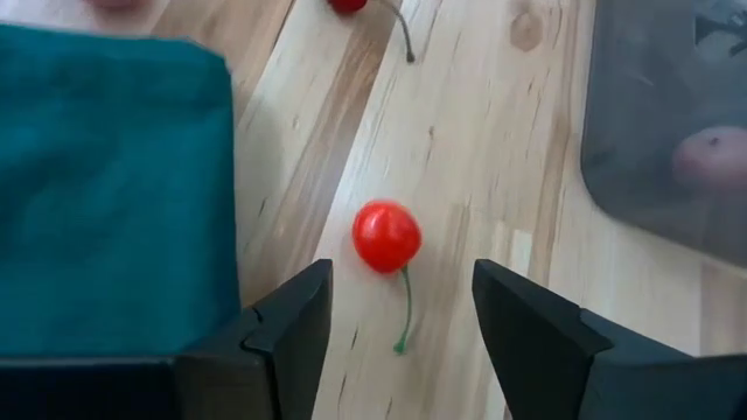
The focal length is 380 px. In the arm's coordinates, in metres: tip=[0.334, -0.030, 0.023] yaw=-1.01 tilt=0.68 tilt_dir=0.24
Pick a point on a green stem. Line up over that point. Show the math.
Green stem: pixel (407, 310)
Where the gripper would land: (379, 290)
Error right in the image ~ 0.011 m
Error up in the image ~ -0.007 m
Image right, in the arm's axes = (cos(yaw), sin(yaw)) = (cos(-1.01), sin(-1.01)) = (0.532, -0.847)
Image up, in the arm's axes = (-sin(yaw), cos(yaw)) = (0.847, 0.532)
Move = error right * image right + error up * image up = 0.011 * (0.532, -0.847) + (-0.007) * (0.847, 0.532) = (0.000, -0.013) m
Goal = tip + move = (0.334, -0.030) + (0.000, -0.013) = (0.334, -0.043) m
Length of the move = sqrt(0.000**2 + (-0.013)**2) = 0.013 m
Lined up before the move (within 0.02 m)? 0.013 < 0.02, so yes
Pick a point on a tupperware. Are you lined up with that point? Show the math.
Tupperware: pixel (665, 106)
Where the gripper would land: (379, 290)
Error right in the image ~ 0.160 m
Error up in the image ~ 0.101 m
Image right, in the arm's axes = (cos(yaw), sin(yaw)) = (cos(-1.01), sin(-1.01)) = (0.532, -0.847)
Image up, in the arm's axes = (-sin(yaw), cos(yaw)) = (0.847, 0.532)
Move = error right * image right + error up * image up = 0.160 * (0.532, -0.847) + 0.101 * (0.847, 0.532) = (0.171, -0.082) m
Goal = tip + move = (0.334, -0.030) + (0.171, -0.082) = (0.505, -0.112) m
Length of the move = sqrt(0.171**2 + (-0.082)**2) = 0.190 m
Lined up (within 0.02 m)? 0.190 >= 0.02, so no
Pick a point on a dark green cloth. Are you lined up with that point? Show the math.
Dark green cloth: pixel (106, 188)
Where the gripper would land: (379, 290)
Error right in the image ~ -0.091 m
Error up in the image ~ 0.029 m
Image right, in the arm's axes = (cos(yaw), sin(yaw)) = (cos(-1.01), sin(-1.01)) = (0.532, -0.847)
Image up, in the arm's axes = (-sin(yaw), cos(yaw)) = (0.847, 0.532)
Move = error right * image right + error up * image up = -0.091 * (0.532, -0.847) + 0.029 * (0.847, 0.532) = (-0.024, 0.093) m
Goal = tip + move = (0.334, -0.030) + (-0.024, 0.093) = (0.310, 0.063) m
Length of the move = sqrt((-0.024)**2 + 0.093**2) = 0.096 m
Lined up (within 0.02 m)? 0.096 >= 0.02, so no
